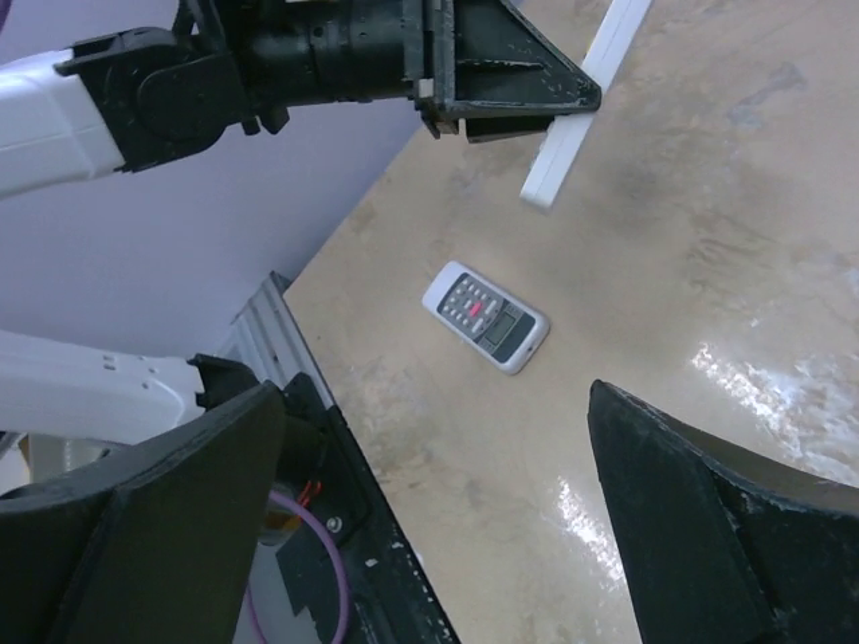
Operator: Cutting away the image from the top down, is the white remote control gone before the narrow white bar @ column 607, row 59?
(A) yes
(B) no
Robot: (B) no
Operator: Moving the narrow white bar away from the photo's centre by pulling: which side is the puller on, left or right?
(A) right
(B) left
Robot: (A) right
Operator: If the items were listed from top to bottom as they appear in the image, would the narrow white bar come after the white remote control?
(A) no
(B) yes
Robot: (A) no
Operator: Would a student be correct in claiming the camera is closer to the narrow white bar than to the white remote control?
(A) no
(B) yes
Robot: (B) yes
